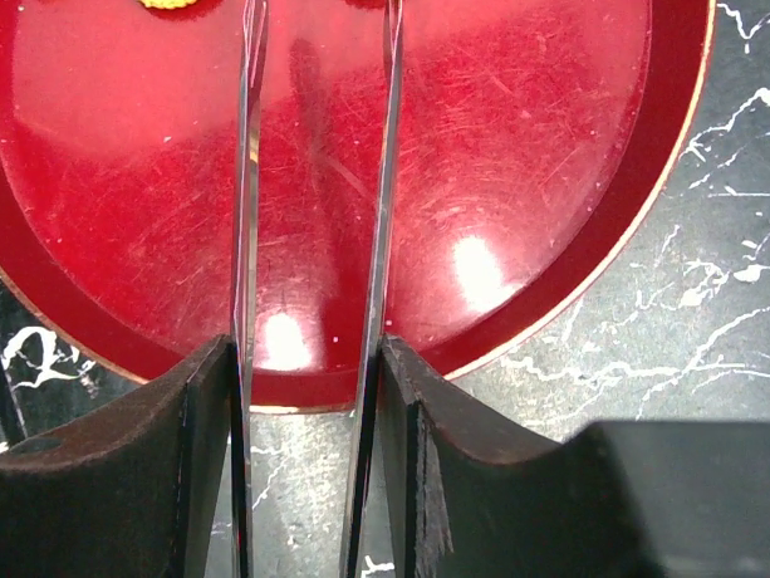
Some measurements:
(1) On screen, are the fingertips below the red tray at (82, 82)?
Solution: yes
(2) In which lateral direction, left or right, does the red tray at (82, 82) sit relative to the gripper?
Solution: left
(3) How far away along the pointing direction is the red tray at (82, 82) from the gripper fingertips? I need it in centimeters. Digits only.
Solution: 13.8
